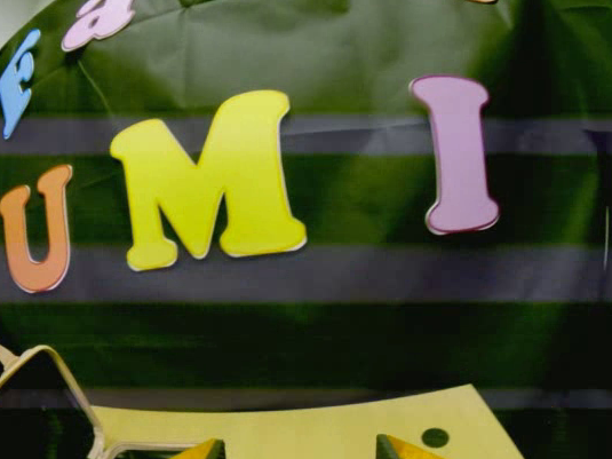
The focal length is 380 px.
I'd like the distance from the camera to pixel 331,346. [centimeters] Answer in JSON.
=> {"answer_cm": 73.6}
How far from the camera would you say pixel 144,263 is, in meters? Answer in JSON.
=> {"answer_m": 0.732}
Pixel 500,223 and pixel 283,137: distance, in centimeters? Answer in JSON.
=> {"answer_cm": 46.0}
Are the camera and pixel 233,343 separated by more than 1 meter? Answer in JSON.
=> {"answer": false}
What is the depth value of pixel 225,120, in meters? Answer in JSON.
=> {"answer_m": 0.682}
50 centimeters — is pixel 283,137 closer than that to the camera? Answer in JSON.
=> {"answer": false}
